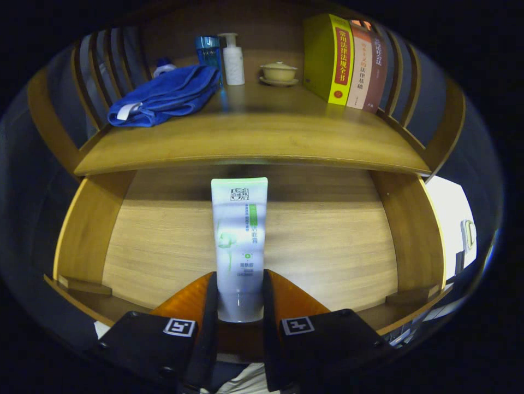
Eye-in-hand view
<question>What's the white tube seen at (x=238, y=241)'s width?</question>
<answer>~3.3 cm</answer>
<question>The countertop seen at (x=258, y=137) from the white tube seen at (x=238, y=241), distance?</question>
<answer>~13.2 cm</answer>
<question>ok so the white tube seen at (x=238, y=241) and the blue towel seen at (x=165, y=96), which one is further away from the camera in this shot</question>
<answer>the blue towel</answer>
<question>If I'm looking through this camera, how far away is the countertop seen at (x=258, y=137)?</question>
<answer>~18.5 cm</answer>
